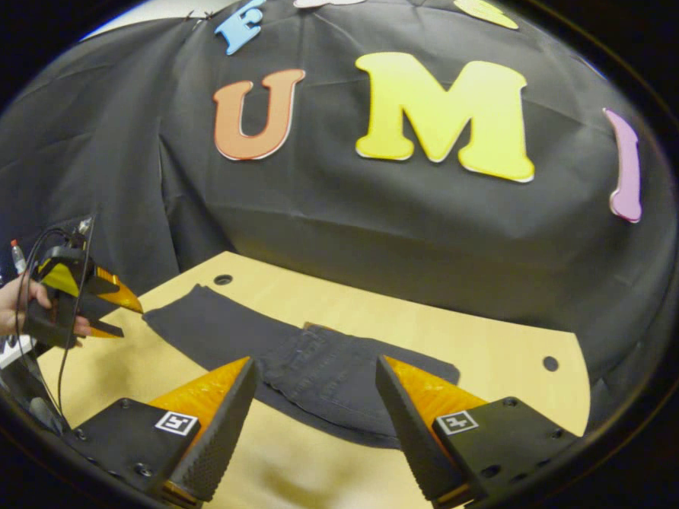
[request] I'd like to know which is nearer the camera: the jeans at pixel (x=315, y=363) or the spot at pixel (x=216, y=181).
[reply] That would be the jeans at pixel (x=315, y=363).
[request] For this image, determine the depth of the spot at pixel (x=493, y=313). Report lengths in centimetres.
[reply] Close to 50 cm.
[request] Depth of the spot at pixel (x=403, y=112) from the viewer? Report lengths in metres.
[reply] Depth: 0.42 m.
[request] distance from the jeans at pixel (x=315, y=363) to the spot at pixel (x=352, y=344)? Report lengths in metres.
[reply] Estimated: 0.07 m.
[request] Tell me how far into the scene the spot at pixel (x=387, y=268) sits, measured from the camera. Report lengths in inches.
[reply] That's 23 in.
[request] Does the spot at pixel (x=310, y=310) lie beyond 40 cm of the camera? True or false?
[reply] true
